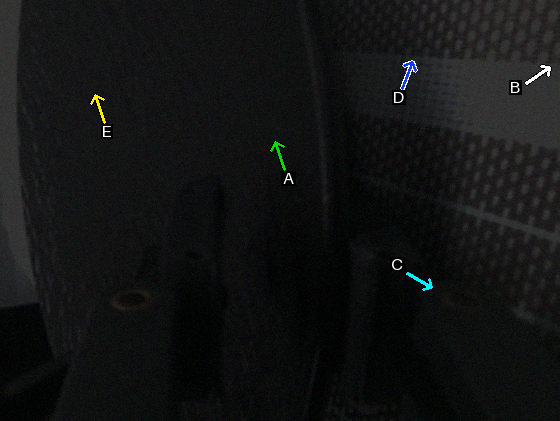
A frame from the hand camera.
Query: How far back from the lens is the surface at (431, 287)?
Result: Close to 2.8 inches.
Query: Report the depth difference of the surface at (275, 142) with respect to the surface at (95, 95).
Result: My estimate is -3.4 inches.
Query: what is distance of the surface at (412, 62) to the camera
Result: 3.6 inches, roughly.
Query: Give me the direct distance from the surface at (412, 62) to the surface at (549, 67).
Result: About 0.9 inches apart.
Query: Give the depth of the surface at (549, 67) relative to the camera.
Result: 2.9 inches.
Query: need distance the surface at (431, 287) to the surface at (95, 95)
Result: approx 5.7 inches
